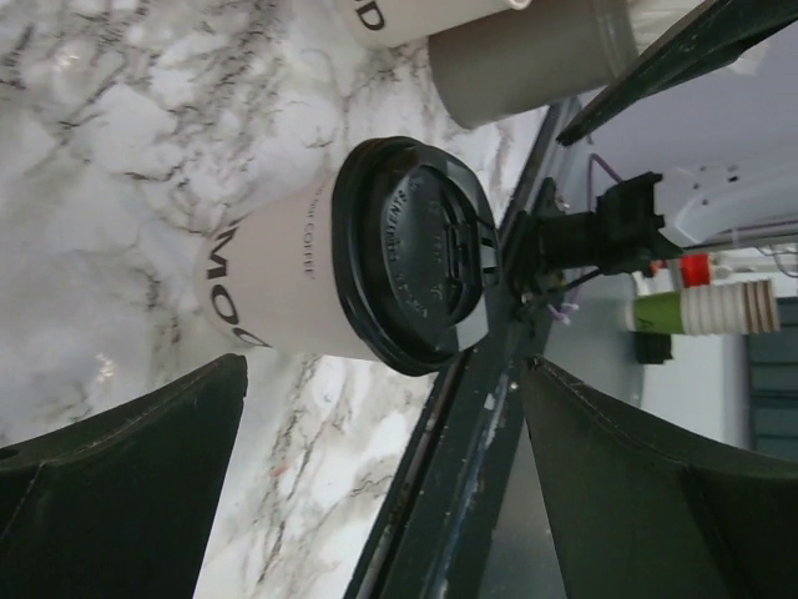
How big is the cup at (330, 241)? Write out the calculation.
Real size ≈ 12.2 cm
Edges: (231, 222), (499, 274)
Size in pixels = √((499 - 231)² + (274 - 222)²) = 273 px
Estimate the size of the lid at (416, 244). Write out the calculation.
Real size ≈ 8.4 cm
Edges: (416, 141), (416, 374)
Size in pixels = 374 - 141 = 233 px
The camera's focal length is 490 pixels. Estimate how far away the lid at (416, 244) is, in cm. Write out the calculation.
Distance from the camera = focal length · real size / size in pixels = 490 · 8.4 / 233 = 17.7 cm
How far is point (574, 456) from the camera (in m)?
0.105
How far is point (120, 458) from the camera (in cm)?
8.4
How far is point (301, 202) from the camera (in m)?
0.180
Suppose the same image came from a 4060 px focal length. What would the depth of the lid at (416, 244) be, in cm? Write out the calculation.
Distance from the camera = focal length · real size / size in pixels = 4060 · 8.4 / 233 = 146.4 cm
